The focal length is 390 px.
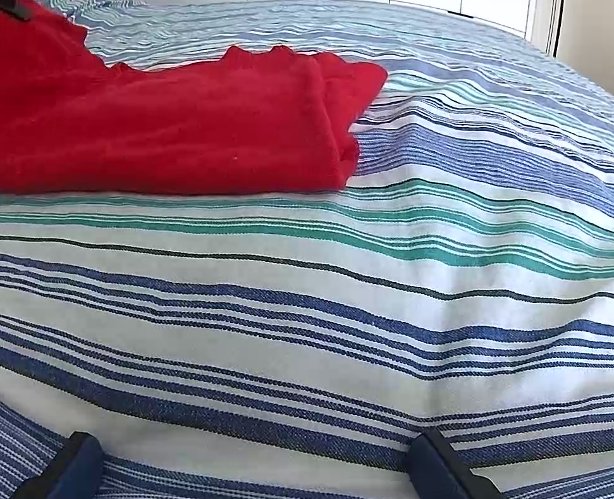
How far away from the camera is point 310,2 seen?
1.169m

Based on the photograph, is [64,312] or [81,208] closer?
[64,312]

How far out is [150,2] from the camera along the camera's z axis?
1.906 metres

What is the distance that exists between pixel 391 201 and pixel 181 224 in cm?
8.8

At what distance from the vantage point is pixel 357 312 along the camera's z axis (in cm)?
11.4

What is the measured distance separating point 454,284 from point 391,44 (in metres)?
0.488

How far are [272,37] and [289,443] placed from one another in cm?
56.7

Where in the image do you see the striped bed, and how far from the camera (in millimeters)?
[248,336], 104 millimeters

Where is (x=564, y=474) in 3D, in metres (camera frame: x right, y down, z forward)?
(0.071, 0.053, 0.073)

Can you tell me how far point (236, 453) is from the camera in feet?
0.266

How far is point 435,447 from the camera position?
0.260ft

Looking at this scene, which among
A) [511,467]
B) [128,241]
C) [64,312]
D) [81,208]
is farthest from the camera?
[81,208]

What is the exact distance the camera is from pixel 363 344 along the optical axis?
0.346 ft

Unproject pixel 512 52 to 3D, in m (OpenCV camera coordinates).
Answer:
(0.457, -0.454, 0.694)

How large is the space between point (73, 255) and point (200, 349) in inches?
2.82

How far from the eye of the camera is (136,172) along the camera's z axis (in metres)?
0.170

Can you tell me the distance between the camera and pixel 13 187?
175 mm

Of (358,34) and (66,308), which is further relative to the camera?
(358,34)

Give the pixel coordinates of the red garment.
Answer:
[135, 126]
